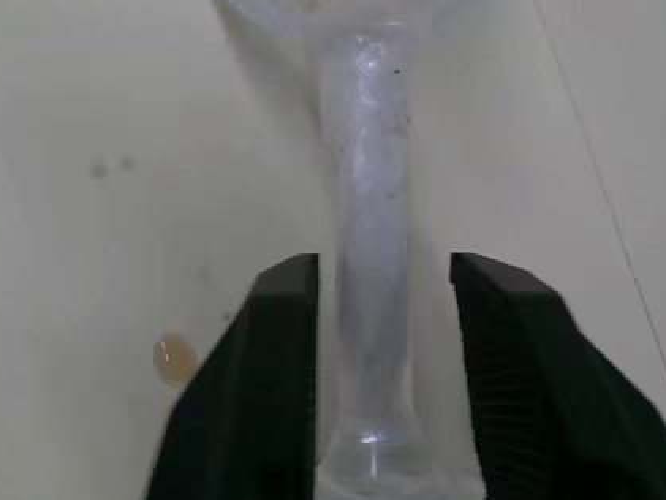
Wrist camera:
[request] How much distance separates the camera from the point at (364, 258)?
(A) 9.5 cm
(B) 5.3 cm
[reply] A
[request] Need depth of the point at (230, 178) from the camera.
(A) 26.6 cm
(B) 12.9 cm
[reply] B
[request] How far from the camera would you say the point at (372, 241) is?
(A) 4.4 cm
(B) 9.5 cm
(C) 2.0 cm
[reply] B
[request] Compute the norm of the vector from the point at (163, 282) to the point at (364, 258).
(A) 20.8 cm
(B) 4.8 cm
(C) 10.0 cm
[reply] B
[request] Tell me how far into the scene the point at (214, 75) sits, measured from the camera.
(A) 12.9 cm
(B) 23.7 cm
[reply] A
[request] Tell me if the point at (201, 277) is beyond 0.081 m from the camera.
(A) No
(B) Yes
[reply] B
